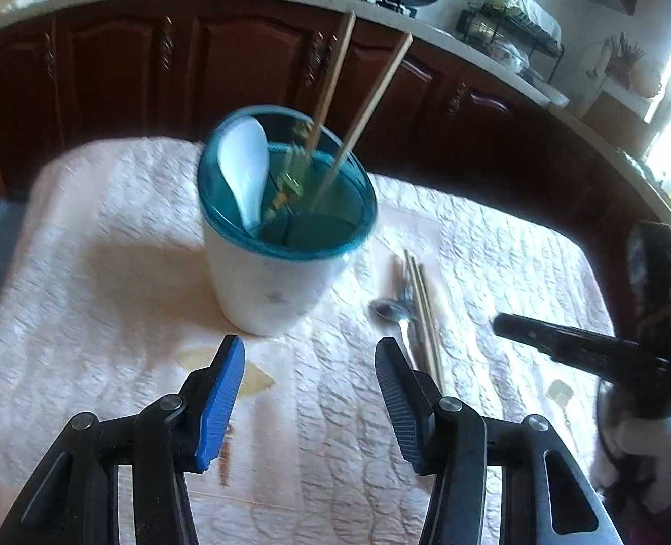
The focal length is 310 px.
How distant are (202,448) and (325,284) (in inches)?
5.72

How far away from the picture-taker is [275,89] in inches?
27.71

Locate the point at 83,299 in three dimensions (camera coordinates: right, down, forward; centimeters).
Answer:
(-21.3, 2.4, 20.2)

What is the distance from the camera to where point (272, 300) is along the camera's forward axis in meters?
0.203

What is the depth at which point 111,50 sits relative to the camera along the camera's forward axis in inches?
19.66

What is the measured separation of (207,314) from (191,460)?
0.198 m

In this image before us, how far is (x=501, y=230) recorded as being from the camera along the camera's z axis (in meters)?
0.419

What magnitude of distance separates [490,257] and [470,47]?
2.302 feet

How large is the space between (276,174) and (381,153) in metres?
0.792

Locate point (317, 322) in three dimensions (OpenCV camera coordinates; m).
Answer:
(-0.016, 0.045, 0.280)

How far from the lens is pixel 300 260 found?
0.168m

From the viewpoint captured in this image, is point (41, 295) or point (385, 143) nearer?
point (41, 295)

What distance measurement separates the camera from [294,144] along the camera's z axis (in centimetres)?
22.8

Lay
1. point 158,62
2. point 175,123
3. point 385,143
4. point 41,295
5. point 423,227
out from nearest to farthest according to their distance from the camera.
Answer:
point 41,295
point 423,227
point 158,62
point 175,123
point 385,143

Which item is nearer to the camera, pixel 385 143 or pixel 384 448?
pixel 384 448

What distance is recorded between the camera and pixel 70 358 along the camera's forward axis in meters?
0.171

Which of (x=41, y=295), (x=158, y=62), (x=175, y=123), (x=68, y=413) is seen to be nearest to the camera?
(x=68, y=413)

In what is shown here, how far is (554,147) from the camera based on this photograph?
81.2cm

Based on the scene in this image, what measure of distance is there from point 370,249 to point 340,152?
5.78 inches

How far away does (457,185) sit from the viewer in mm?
1063

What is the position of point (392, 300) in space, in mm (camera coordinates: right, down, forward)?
(59, 29, 320)

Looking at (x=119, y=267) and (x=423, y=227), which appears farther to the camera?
(x=423, y=227)

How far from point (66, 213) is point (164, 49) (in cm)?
62.4
